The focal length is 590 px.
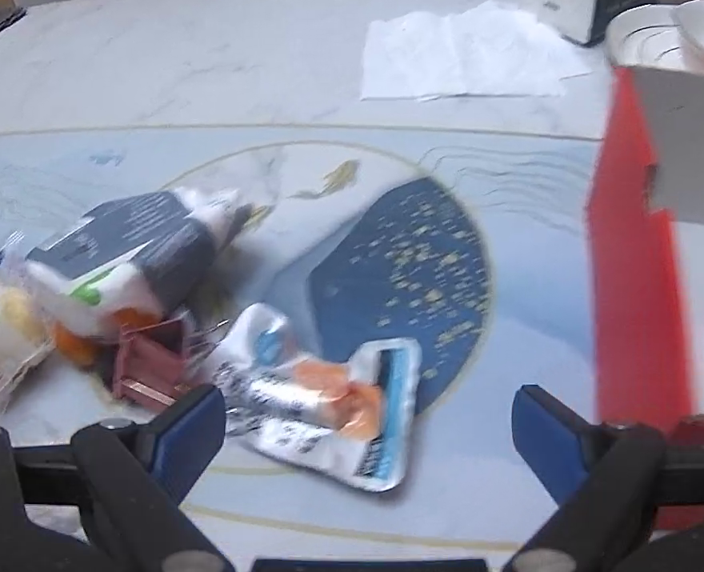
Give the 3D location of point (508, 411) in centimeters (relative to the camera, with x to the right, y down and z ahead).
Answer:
(7.6, 6.2, 28.1)

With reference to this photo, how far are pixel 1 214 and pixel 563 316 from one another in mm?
413

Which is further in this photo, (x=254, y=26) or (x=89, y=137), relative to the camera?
(x=254, y=26)

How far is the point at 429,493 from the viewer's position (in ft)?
0.848

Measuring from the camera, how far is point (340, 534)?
249 millimetres

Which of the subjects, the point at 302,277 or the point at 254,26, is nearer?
the point at 302,277

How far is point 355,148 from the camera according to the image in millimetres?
419

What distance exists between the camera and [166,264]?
0.923ft

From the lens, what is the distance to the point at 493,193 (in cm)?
38.0

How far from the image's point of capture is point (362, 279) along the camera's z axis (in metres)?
0.342

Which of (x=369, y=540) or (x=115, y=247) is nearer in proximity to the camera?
(x=369, y=540)

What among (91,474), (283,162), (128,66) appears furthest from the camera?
(128,66)

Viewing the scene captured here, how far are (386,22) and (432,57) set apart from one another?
84mm

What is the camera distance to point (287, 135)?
437 mm

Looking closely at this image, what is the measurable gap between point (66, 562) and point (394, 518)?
216 mm

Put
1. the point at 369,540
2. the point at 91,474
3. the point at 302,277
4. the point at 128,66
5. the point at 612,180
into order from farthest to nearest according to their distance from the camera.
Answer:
1. the point at 128,66
2. the point at 302,277
3. the point at 612,180
4. the point at 369,540
5. the point at 91,474

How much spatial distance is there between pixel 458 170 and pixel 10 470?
14.17 inches

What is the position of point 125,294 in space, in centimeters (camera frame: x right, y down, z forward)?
(-10.6, 0.4, 26.5)

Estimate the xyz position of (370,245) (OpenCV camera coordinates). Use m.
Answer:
(0.011, -0.024, 0.359)

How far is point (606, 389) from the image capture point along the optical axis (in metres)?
0.261

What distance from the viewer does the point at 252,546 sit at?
248 millimetres

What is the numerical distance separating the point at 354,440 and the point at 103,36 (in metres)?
0.567

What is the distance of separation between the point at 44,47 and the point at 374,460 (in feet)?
2.073
